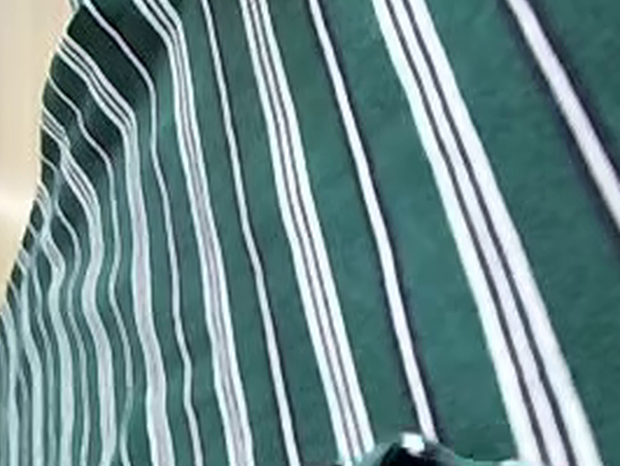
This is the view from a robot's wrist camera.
Question: I'd like to know which is nearer the camera: pixel (607,147) or pixel (313,68).
Answer: pixel (607,147)

Question: Would you say pixel (301,320) sits under 6cm away from the camera?
Answer: no

Question: Which is at less depth: pixel (560,238) or pixel (290,273)?
Answer: pixel (560,238)

Question: Now find how far pixel (290,273) is from pixel (607,147). Measure in centimetres.
Answer: ~6.9cm

Question: In terms of distance from the camera, does pixel (87,3) exceed pixel (439,222)?
Answer: yes

